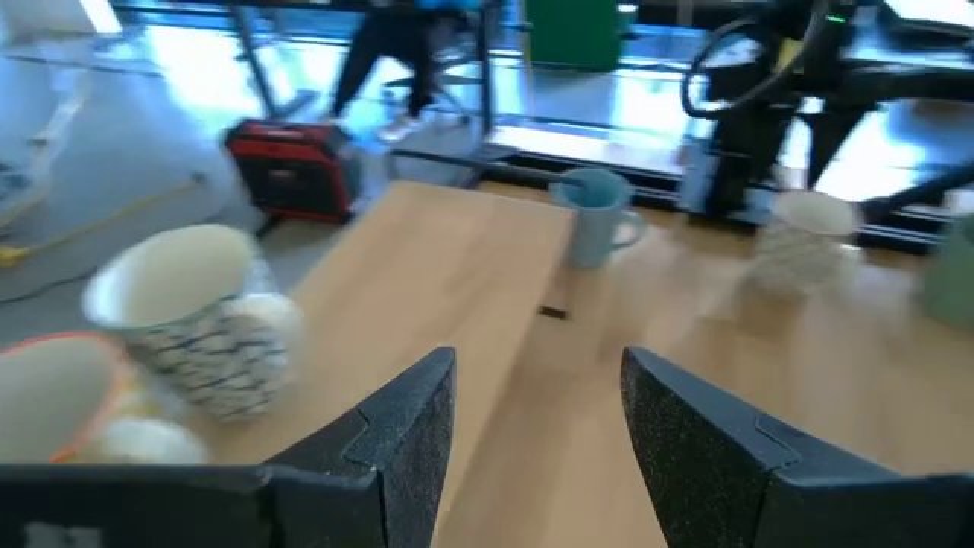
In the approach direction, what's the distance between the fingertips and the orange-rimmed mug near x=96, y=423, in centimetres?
6.9 cm
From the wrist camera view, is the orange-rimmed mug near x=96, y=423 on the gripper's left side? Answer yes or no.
yes
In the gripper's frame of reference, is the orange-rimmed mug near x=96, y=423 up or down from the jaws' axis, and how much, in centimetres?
down: 6.7 cm
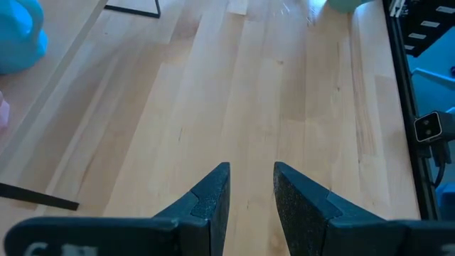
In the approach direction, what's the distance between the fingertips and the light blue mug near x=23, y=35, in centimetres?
14.2 cm
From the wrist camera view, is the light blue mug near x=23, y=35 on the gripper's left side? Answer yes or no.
yes
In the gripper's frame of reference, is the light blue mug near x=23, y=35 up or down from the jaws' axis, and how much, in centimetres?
up: 6.6 cm
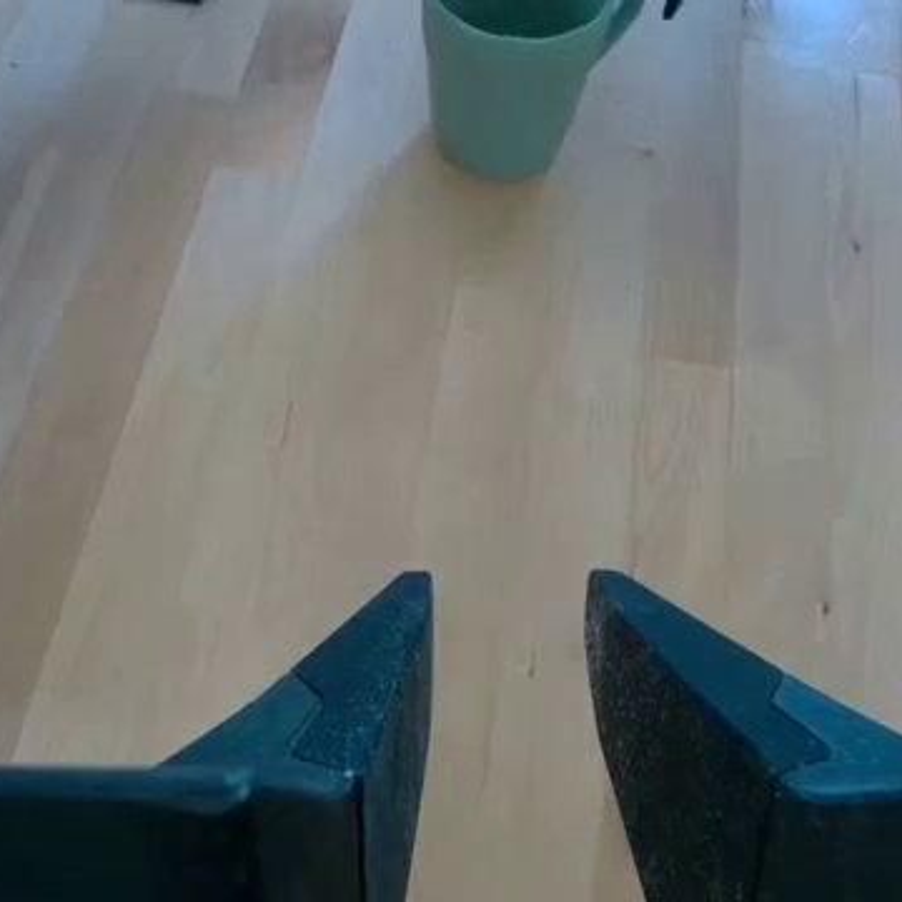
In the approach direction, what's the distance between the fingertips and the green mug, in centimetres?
29.6 cm
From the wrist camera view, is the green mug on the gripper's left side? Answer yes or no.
no
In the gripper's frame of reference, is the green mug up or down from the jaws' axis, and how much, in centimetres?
up: 10.4 cm
